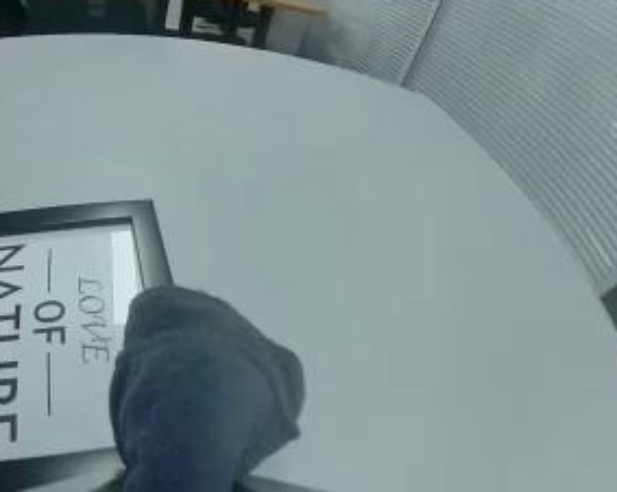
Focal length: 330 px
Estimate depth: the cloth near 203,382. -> Roughly 8.4 cm.
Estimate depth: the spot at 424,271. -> Roughly 27.1 cm.
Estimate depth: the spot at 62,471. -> Roughly 7.6 cm.
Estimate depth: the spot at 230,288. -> Roughly 17.8 cm.
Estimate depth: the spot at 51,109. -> Roughly 23.9 cm.
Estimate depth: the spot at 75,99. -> Roughly 26.4 cm.
